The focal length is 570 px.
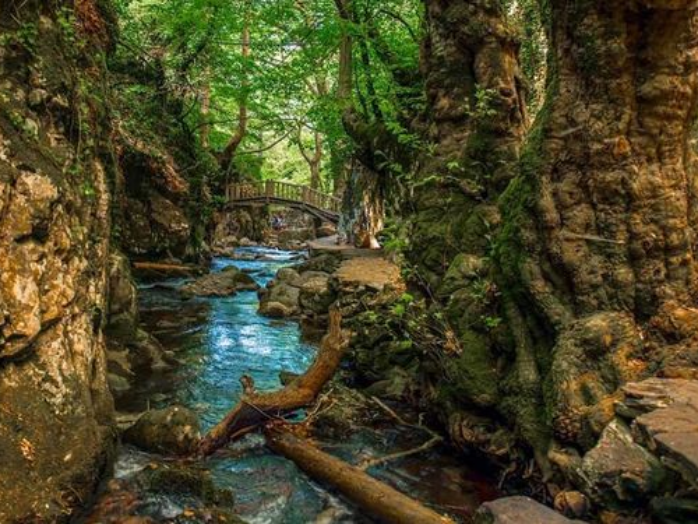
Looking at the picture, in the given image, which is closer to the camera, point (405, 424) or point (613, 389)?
point (613, 389)

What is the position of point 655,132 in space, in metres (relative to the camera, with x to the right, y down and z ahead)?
(3.06, -1.30, 5.58)

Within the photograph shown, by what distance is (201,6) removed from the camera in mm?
18018

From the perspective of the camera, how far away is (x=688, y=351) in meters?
4.97

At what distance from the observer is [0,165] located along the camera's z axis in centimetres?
561

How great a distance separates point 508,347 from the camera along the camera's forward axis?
259 inches

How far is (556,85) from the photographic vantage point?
6.14 m

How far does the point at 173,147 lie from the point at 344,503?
60.9 ft

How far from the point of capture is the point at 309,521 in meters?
5.82

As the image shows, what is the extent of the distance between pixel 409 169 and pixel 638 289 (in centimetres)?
793

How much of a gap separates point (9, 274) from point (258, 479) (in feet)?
11.2

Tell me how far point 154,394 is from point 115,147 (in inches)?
157

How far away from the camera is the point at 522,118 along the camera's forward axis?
907 centimetres

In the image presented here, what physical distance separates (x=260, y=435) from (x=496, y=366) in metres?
3.28

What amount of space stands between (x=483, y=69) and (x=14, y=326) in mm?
7013

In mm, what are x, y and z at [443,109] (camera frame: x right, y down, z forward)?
(1521, -2450, 9153)

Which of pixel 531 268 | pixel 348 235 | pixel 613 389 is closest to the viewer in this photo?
pixel 613 389

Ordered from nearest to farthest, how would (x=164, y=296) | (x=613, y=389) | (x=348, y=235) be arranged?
1. (x=613, y=389)
2. (x=164, y=296)
3. (x=348, y=235)

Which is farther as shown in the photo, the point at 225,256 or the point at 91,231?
the point at 225,256

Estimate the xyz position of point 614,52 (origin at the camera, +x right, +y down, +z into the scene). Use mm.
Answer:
(2599, -2046, 5480)

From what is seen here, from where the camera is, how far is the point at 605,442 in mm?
4514

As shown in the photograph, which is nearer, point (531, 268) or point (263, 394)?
point (531, 268)

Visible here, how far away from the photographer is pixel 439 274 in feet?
28.0
